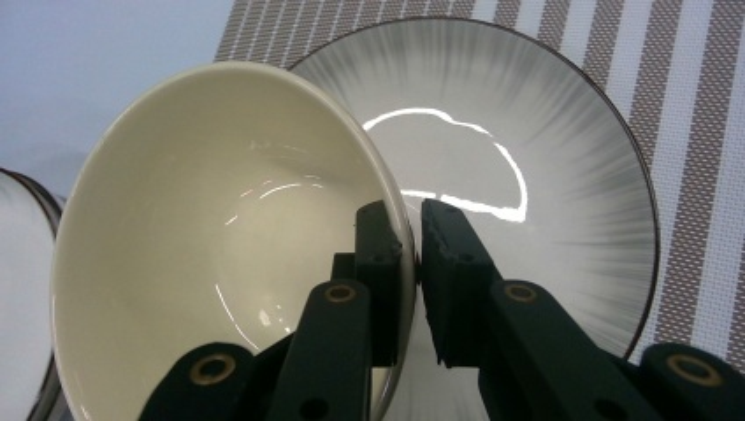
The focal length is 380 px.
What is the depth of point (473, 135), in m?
0.175
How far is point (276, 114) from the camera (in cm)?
11.9
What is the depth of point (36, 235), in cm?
23.2
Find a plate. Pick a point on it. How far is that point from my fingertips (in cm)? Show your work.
Where the fingertips would meet: at (401, 232), depth ≈ 11.2 cm
Plate: at (498, 130), depth ≈ 17.0 cm
Ahead = object depth - fingertip depth = 17.0 - 11.2 = 5.8 cm
Right of the fingertips ≈ 4.8 cm
Down from the fingertips ≈ -4.2 cm
Straight-line distance = √(ahead² + right² + down²) = √(5.8² + 4.8² + (-4.2)²) = 8.6 cm
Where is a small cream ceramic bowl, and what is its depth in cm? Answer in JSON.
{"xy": [234, 171], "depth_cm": 15.7}
